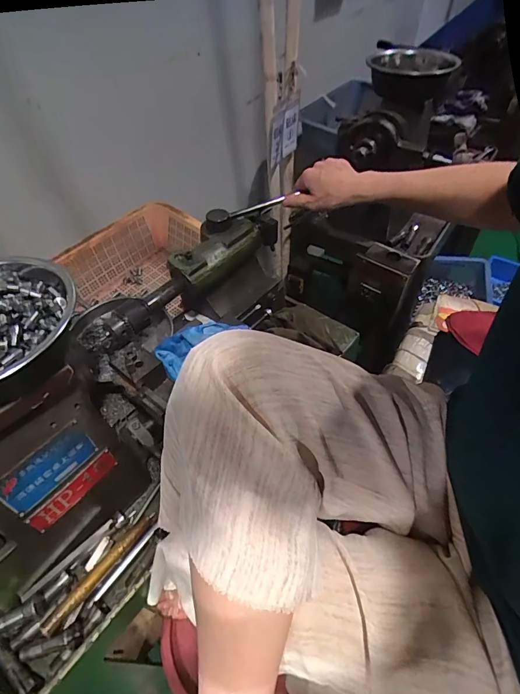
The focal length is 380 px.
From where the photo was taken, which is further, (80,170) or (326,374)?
(80,170)

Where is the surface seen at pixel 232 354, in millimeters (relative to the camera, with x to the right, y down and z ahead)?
(-23, 7, 329)

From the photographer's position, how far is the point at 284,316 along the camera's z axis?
0.685 meters

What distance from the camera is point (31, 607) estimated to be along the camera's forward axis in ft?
1.523

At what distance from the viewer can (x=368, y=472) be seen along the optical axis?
1.202 ft

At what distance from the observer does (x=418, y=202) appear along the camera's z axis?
0.466 meters

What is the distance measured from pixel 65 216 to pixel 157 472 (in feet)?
2.529

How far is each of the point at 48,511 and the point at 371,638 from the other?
0.360m

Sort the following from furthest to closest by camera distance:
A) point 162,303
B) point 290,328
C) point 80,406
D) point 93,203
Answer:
1. point 93,203
2. point 290,328
3. point 162,303
4. point 80,406

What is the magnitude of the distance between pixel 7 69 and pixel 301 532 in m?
0.731

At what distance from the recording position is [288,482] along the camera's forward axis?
327 mm

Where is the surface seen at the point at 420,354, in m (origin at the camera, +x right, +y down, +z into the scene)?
(0.299, 0.014, 0.716)

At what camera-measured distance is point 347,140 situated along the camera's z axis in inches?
29.64

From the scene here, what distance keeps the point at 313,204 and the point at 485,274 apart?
0.874m

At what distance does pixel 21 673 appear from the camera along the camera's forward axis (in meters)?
0.432

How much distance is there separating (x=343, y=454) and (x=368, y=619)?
0.136m

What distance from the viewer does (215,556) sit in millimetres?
322

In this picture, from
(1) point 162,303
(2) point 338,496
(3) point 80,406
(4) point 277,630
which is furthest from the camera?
(1) point 162,303

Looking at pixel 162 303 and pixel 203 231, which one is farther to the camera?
pixel 203 231

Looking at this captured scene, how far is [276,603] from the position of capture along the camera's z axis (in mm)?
312

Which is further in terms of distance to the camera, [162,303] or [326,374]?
[162,303]

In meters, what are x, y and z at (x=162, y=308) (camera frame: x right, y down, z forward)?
(-0.133, -0.052, 0.523)

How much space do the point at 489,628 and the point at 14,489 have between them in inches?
17.97
